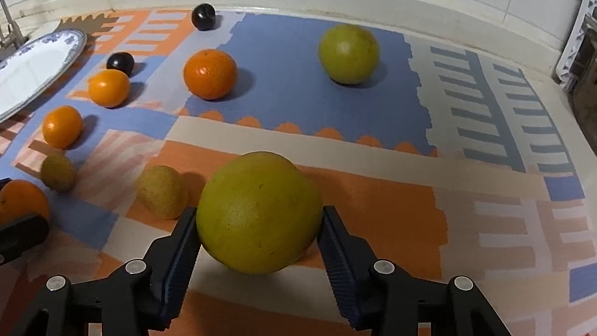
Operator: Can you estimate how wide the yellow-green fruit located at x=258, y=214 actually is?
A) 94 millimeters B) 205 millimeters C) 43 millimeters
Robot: C) 43 millimeters
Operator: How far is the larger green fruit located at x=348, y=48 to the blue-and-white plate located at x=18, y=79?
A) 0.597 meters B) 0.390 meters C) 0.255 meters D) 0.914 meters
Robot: B) 0.390 meters
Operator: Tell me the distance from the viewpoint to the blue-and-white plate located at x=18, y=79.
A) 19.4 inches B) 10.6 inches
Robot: B) 10.6 inches
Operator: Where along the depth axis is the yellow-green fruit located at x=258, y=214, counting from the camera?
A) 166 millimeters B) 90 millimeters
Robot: B) 90 millimeters
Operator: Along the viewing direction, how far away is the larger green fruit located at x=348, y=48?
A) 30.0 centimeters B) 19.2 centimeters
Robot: B) 19.2 centimeters
